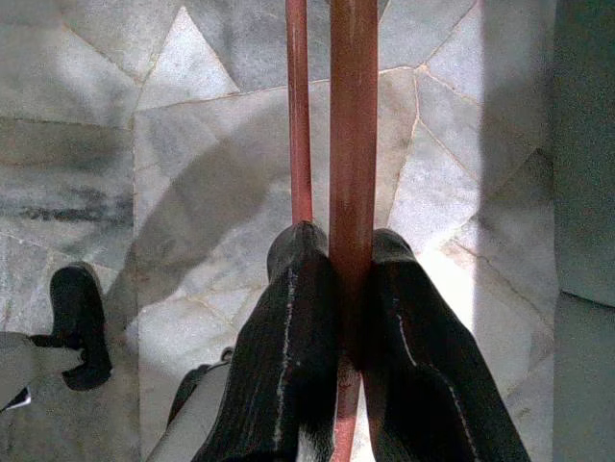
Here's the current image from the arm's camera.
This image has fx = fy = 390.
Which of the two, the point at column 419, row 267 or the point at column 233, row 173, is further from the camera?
the point at column 233, row 173
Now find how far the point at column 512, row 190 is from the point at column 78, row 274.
73.1 cm
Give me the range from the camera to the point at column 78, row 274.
61.9 cm
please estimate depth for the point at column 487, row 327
68.6 cm
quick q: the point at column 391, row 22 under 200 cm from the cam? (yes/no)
yes
